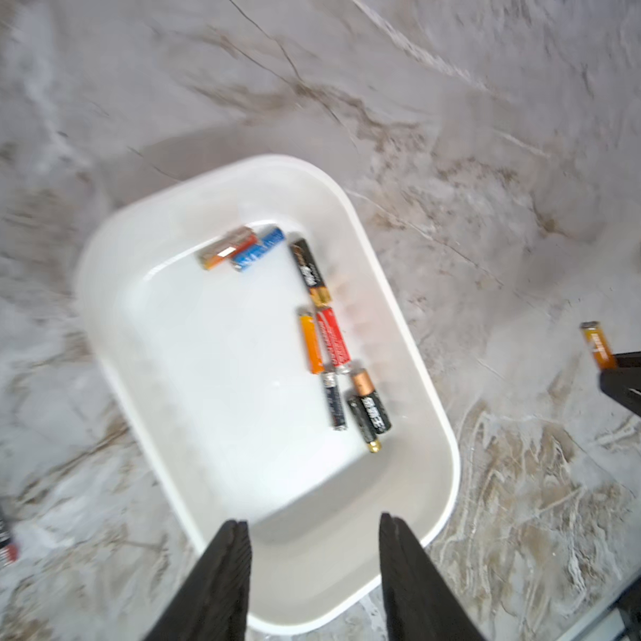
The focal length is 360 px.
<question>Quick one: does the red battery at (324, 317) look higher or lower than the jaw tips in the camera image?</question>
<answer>Higher.</answer>
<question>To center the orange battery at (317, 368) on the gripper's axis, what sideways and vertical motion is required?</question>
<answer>Right by 1 mm and down by 58 mm.</answer>
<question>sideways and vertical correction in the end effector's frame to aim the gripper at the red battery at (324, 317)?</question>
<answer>Right by 6 mm and down by 26 mm.</answer>
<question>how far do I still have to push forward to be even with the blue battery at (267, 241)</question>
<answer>Around 203 mm.</answer>
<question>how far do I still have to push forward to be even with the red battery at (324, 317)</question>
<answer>Around 188 mm.</answer>
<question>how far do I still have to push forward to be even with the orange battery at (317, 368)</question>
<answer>Around 171 mm.</answer>
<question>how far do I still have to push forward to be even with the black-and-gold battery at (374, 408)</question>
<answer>Around 163 mm.</answer>
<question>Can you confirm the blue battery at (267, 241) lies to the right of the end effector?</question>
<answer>Nope.</answer>
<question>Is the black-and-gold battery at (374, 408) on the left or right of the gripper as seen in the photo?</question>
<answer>Right.</answer>
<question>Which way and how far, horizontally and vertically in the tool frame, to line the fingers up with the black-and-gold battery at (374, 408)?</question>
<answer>Right by 45 mm and down by 87 mm.</answer>
